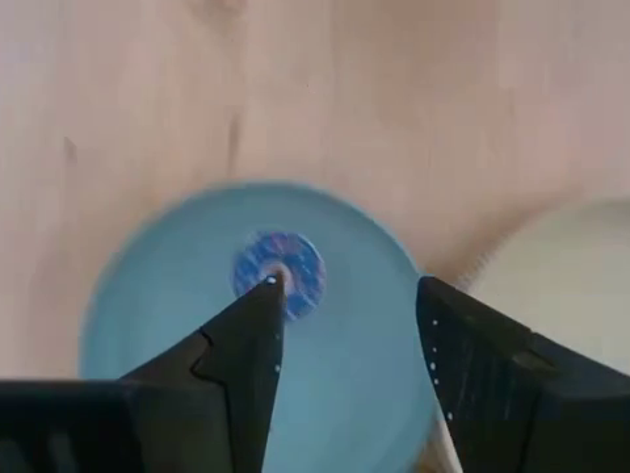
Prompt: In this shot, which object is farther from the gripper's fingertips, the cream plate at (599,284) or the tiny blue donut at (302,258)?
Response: cream plate

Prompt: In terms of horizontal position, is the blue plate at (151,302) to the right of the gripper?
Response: no

